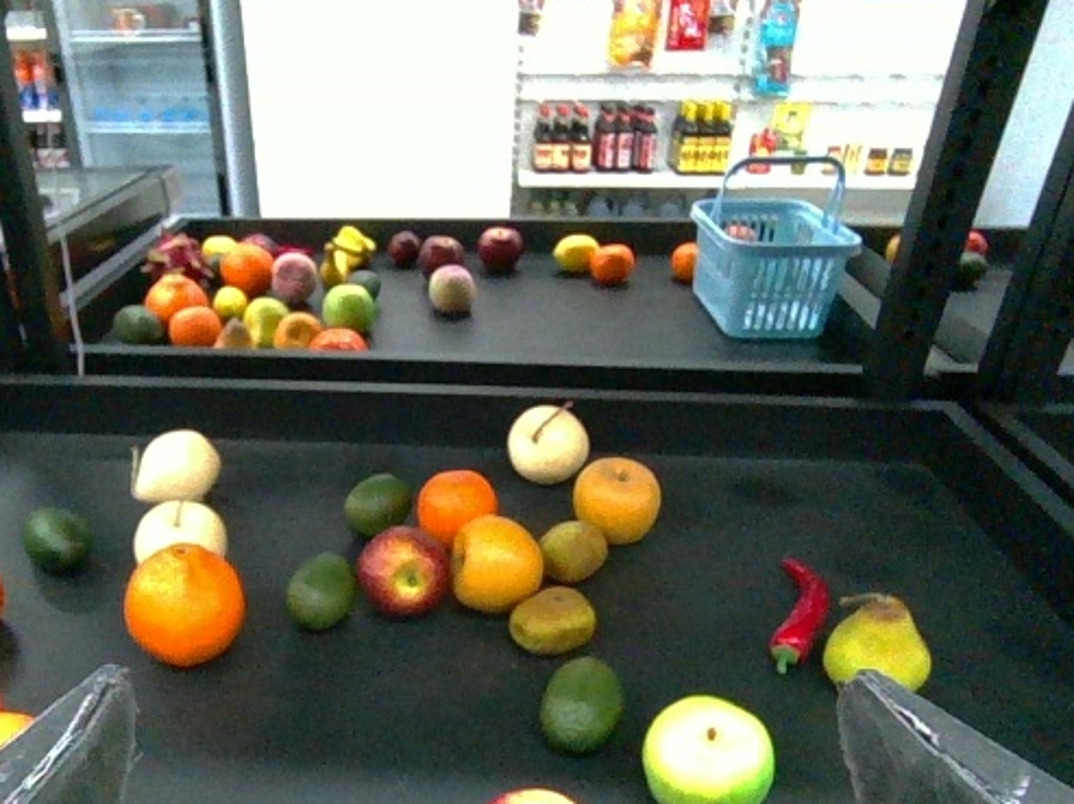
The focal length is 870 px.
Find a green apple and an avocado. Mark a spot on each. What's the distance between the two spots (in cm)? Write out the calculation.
Green apple: pixel (711, 759), depth ≈ 55.8 cm
Avocado: pixel (582, 707), depth ≈ 61.9 cm
Offset in the image plane ≈ 7.4 cm
Depth offset = 61.9 - 55.8 = 6.1 cm
Total distance = √(offset in the image plane² + depth offset²) = √(7.4² + 6.1²) = 9.6 cm
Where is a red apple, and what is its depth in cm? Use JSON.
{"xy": [404, 569], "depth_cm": 74.7}
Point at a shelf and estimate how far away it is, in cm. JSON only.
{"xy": [367, 759], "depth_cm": 63.5}
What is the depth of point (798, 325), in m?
1.369
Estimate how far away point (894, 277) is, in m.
0.968
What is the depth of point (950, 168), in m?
0.888
